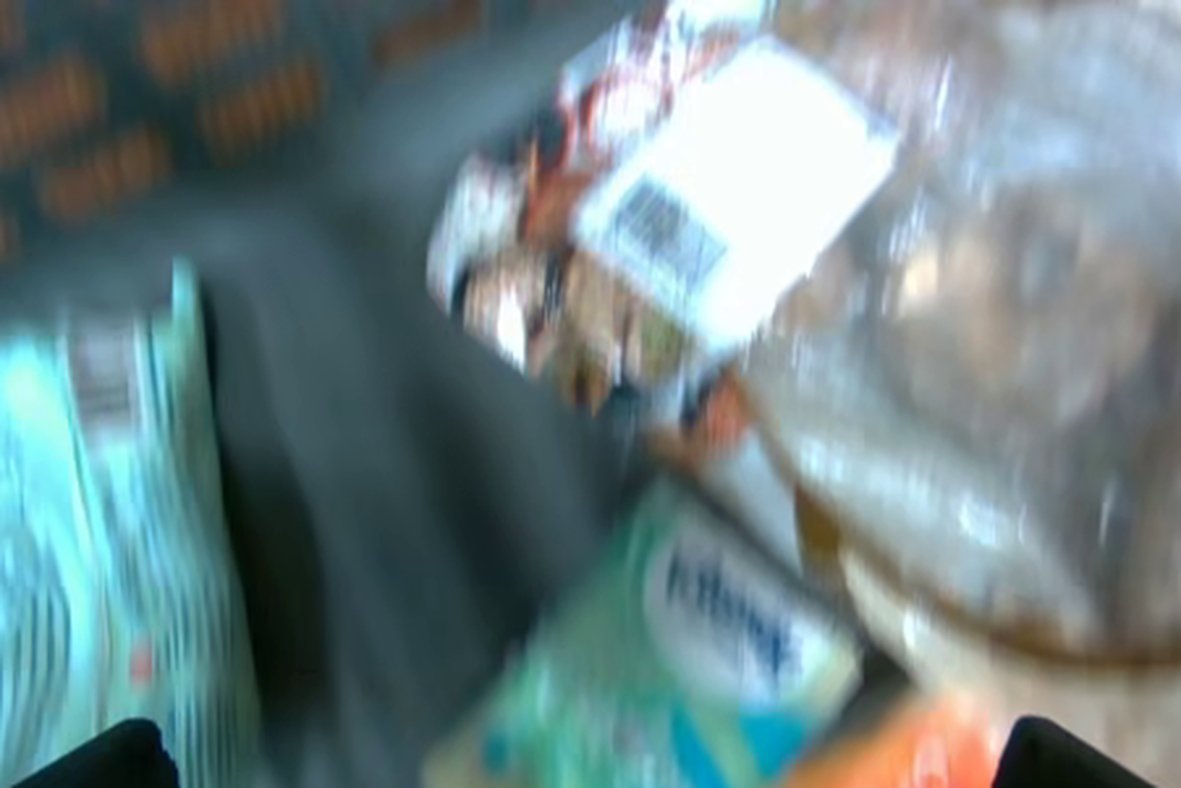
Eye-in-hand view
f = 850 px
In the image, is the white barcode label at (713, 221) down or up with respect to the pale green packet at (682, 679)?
Up.
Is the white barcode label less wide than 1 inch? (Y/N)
N.
